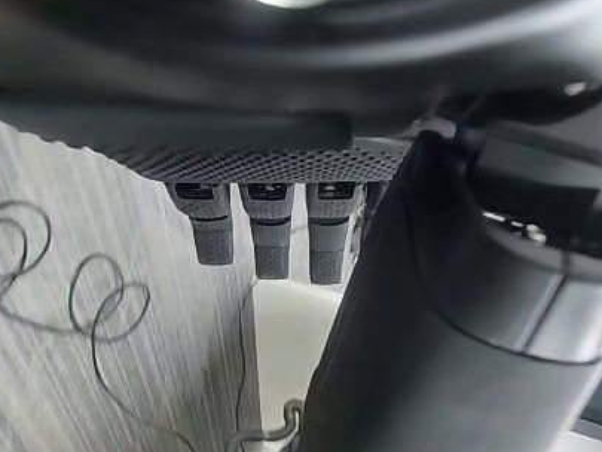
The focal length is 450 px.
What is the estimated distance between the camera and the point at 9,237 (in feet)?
2.705

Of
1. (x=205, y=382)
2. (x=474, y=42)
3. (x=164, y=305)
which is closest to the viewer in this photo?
(x=474, y=42)

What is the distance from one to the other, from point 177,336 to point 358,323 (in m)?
1.406

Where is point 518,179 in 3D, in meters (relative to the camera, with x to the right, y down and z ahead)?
(0.030, -0.006, 0.061)

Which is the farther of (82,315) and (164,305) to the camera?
(164,305)

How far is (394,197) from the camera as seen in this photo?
0.221 ft

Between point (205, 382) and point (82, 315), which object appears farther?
point (205, 382)

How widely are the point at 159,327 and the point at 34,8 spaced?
1329mm

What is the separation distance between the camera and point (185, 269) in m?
1.348

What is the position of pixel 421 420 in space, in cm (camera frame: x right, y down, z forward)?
(1.8, 3.0, 6.8)

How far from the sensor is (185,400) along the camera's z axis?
4.918 feet

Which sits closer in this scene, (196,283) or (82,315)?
(82,315)

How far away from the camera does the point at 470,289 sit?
59 millimetres

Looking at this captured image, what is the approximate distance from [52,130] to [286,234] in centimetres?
10.8

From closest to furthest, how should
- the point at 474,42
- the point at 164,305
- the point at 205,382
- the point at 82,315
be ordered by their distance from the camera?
1. the point at 474,42
2. the point at 82,315
3. the point at 164,305
4. the point at 205,382

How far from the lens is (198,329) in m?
1.482

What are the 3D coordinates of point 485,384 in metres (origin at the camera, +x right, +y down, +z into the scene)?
(0.026, 0.023, 0.062)

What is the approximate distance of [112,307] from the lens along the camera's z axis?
3.609ft

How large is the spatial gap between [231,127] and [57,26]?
0.080 feet

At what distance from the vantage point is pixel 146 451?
1.353 meters

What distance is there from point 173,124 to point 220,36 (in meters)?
0.016

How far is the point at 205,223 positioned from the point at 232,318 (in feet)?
5.208

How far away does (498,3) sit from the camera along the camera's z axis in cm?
5.0
